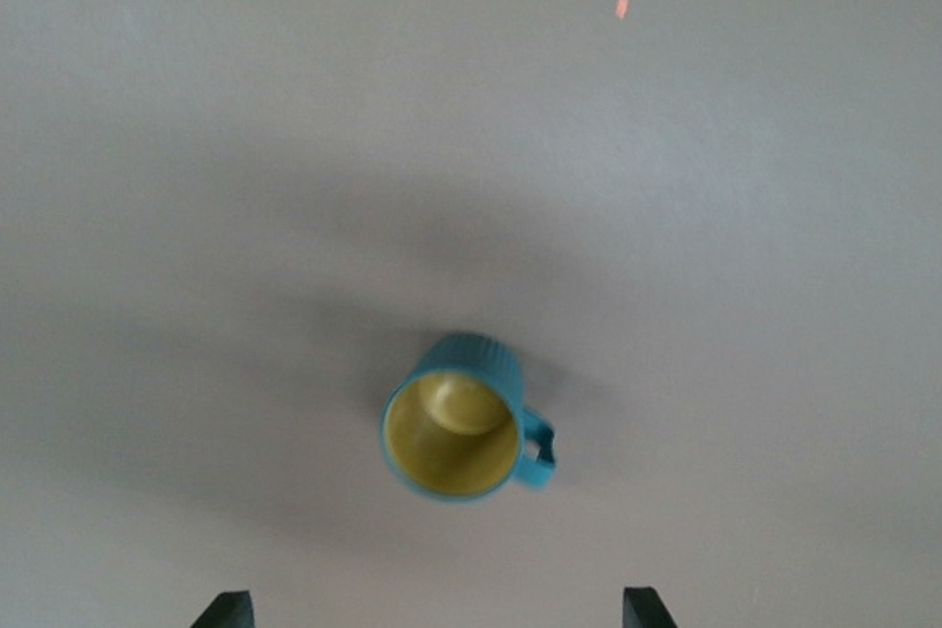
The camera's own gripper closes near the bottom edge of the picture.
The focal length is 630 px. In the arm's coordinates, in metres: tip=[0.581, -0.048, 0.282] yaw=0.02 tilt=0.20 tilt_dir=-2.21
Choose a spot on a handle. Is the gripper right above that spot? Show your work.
Handle: at (535, 473)
Where the gripper would land: (510, 350)
Error right in the picture ≈ 0.020 m
Error up in the picture ≈ -0.060 m
Picture right, in the arm's axes = (cos(yaw), sin(yaw)) = (cos(0.02), sin(0.02)) = (1.000, 0.020)
Picture up, in the arm's axes = (-sin(yaw), cos(yaw)) = (-0.020, 1.000)
Move = error right × picture right + error up × picture up = 0.020 × (1.000, 0.020) + (-0.060) × (-0.020, 1.000) = (0.021, -0.060) m
New position = tip + move = (0.581, -0.048) + (0.021, -0.060) = (0.602, -0.108) m
Distance to move = √(0.021² + (-0.060)²) = 0.064 m
Lined up (within 0.02 m)? 0.064 ≥ 0.02, so no
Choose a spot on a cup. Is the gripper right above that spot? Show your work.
Cup: at (461, 434)
Where the gripper would land: (510, 350)
Error right in the picture ≈ -0.036 m
Error up in the picture ≈ -0.064 m
Picture right, in the arm's axes = (cos(yaw), sin(yaw)) = (cos(0.02), sin(0.02)) = (1.000, 0.020)
Picture up, in the arm's axes = (-sin(yaw), cos(yaw)) = (-0.020, 1.000)
Move = error right × picture right + error up × picture up = -0.036 × (1.000, 0.020) + (-0.064) × (-0.020, 1.000) = (-0.035, -0.065) m
New position = tip + move = (0.581, -0.048) + (-0.035, -0.065) = (0.546, -0.113) m
Distance to move = √((-0.035)² + (-0.065)²) = 0.074 m
Lined up (within 0.02 m)? 0.074 ≥ 0.02, so no
